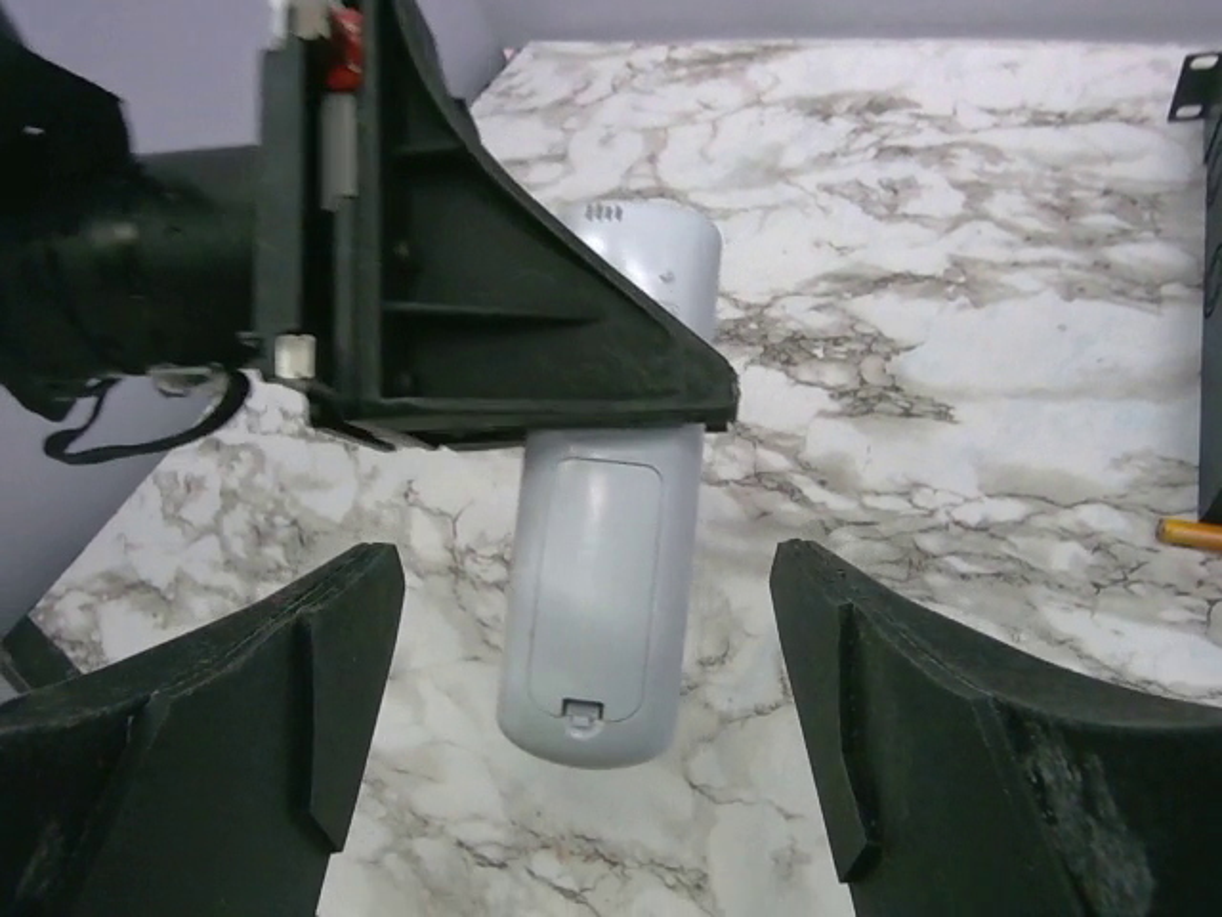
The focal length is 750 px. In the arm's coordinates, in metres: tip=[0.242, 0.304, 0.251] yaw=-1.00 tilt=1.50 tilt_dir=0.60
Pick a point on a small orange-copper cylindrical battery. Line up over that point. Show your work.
Small orange-copper cylindrical battery: at (1180, 533)
Going straight down, the gripper lands at: (632, 620)
Error right in the picture ≈ 0.192 m
Error up in the picture ≈ 0.093 m
Picture right, in the arm's axes = (cos(yaw), sin(yaw)) = (cos(-1.00), sin(-1.00)) = (0.540, -0.841)
Picture up, in the arm's axes = (-sin(yaw), cos(yaw)) = (0.841, 0.540)
Move = error right · picture right + error up · picture up = 0.192 · (0.540, -0.841) + 0.093 · (0.841, 0.540) = (0.182, -0.111) m
New position = tip + move = (0.242, 0.304) + (0.182, -0.111) = (0.424, 0.193) m
Distance to move = √(0.182² + (-0.111)²) = 0.213 m
Already lined up (within 0.02 m)? 0.213 ≥ 0.02, so no
